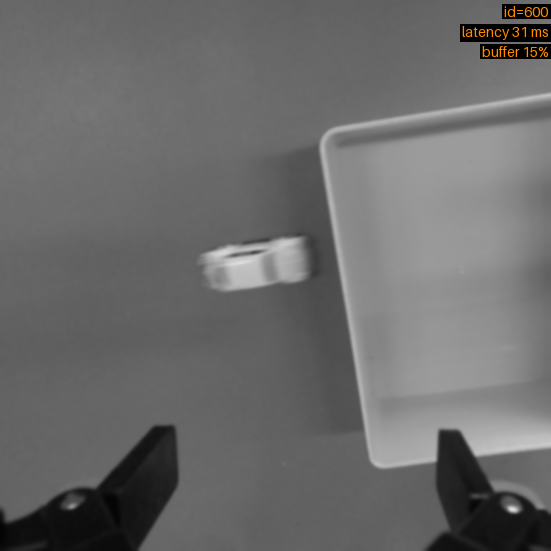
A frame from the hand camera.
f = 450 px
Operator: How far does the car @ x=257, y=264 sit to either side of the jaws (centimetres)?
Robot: left: 6.2 cm
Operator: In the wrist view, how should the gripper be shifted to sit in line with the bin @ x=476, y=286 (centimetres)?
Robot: right: 15.9 cm and up: 1.4 cm
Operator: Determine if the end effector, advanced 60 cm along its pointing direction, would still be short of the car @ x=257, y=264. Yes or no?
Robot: no
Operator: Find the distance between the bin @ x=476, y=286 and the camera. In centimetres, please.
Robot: 47.6 cm
